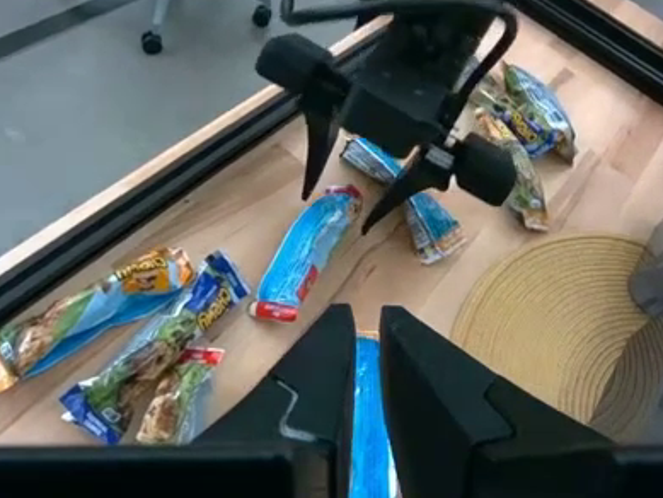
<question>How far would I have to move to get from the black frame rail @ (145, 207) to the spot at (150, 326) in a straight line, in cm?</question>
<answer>Around 9 cm.</answer>
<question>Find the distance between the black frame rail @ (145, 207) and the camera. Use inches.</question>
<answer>15 in from the camera.</answer>
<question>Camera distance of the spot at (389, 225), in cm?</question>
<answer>Close to 44 cm.</answer>
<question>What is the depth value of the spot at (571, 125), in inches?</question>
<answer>Estimated at 23 in.</answer>
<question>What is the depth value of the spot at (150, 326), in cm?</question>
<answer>34 cm or so.</answer>
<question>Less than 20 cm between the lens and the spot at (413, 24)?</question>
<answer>No</answer>
